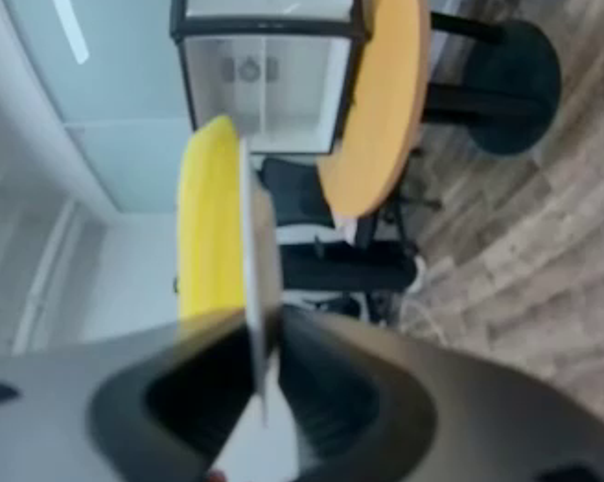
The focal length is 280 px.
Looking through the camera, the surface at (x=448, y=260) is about 53.8 inches away.
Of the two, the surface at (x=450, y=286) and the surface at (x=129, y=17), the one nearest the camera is the surface at (x=129, y=17).
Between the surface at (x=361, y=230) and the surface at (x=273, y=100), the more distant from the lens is the surface at (x=361, y=230).
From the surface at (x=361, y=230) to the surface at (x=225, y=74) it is 39.6 inches.
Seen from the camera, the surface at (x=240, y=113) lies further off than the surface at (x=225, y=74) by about 5.3 inches.
